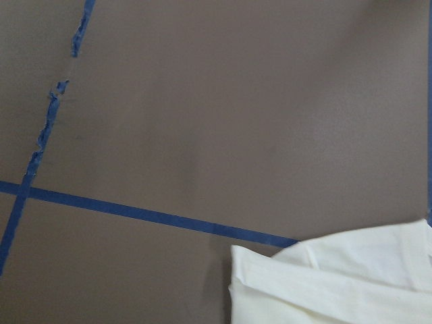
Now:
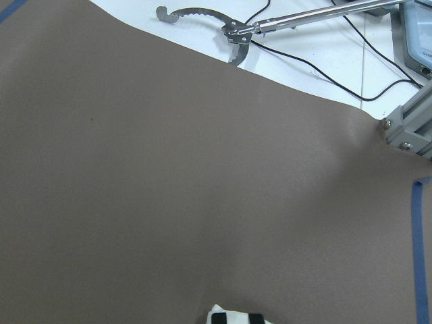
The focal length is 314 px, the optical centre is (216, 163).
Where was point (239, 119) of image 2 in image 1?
out of view
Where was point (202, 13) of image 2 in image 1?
out of view
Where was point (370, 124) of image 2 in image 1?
out of view
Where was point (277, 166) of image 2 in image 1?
out of view
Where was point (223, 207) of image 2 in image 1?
[304, 20]
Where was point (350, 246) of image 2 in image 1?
[387, 35]
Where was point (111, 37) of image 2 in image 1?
out of view
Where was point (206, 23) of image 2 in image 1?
out of view
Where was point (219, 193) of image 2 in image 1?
[300, 12]
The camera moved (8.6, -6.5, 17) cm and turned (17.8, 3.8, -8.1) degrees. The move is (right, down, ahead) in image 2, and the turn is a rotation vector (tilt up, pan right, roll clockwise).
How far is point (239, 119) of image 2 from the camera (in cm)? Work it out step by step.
In image 1: out of view, so can't triangulate
Estimated depth ≈ 27.8 cm
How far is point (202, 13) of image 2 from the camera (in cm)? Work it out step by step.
In image 1: out of view, so can't triangulate
Estimated depth ≈ 48.6 cm
